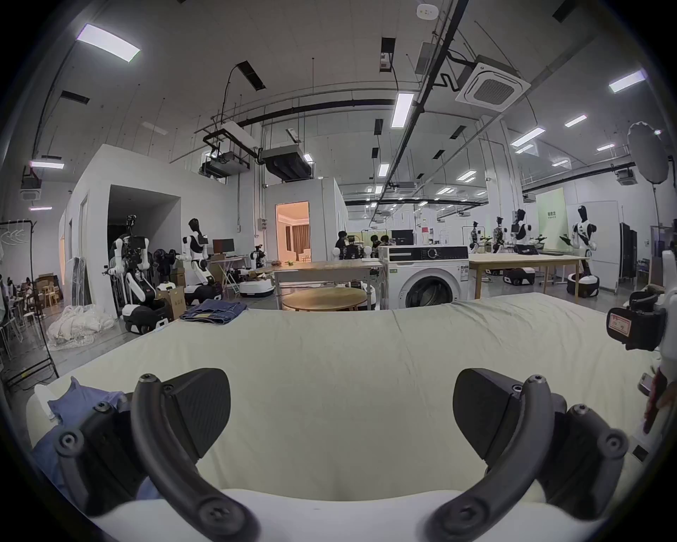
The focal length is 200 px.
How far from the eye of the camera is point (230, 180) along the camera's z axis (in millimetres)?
5434

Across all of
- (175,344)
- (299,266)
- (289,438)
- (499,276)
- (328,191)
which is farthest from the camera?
(328,191)

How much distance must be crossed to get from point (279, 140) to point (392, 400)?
818.0 centimetres

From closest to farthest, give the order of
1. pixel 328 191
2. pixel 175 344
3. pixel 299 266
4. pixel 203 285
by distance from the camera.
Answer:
pixel 175 344 < pixel 299 266 < pixel 203 285 < pixel 328 191

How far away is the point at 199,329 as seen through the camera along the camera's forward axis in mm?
648

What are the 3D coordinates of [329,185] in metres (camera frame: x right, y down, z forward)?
(-0.309, -2.780, 6.102)

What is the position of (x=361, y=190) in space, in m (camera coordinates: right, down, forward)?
(1.019, -3.553, 8.340)

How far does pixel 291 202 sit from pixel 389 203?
12.889ft

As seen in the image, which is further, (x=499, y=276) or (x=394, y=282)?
(x=499, y=276)

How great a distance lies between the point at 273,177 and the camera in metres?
6.33

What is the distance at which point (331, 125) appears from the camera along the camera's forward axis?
5828 mm

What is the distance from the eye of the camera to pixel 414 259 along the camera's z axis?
4.038ft

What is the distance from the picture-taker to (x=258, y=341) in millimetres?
596

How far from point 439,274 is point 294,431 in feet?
4.10

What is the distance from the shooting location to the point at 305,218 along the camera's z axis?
673.3 cm

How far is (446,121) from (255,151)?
21.407 feet

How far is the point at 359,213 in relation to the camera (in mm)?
8047

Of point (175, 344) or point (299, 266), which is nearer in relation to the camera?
point (175, 344)

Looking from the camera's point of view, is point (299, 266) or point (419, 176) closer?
point (299, 266)

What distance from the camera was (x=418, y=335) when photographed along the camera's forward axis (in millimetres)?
595

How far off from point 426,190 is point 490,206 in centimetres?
313.1

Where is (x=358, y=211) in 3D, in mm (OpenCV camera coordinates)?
(814, -2470, 8054)

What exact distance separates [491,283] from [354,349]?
4.31m
